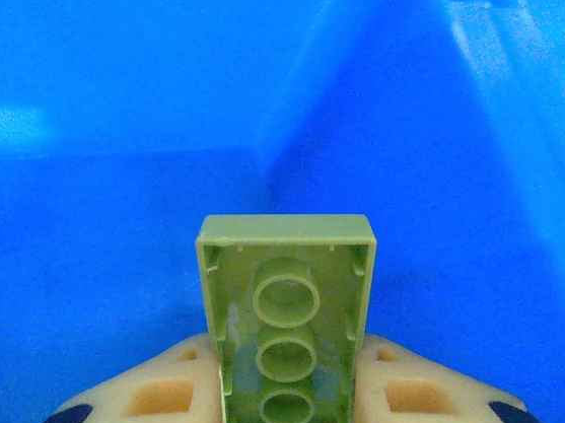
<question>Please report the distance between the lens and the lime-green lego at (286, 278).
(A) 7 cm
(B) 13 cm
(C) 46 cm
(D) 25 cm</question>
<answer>(A)</answer>
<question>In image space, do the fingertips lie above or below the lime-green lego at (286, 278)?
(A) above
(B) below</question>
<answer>(B)</answer>
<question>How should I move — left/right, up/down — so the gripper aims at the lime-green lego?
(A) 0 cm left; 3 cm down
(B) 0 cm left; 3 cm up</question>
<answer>(B)</answer>
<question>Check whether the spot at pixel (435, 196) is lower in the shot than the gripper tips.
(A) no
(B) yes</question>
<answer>(A)</answer>
